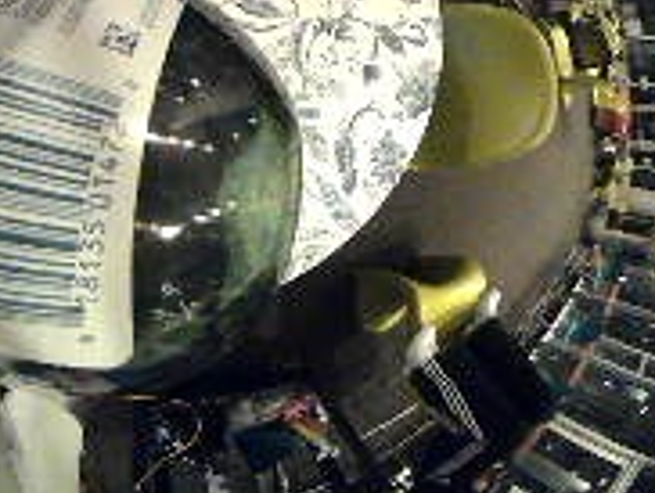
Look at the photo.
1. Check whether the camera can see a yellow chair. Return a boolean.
true
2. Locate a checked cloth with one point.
can't see any checked cloth
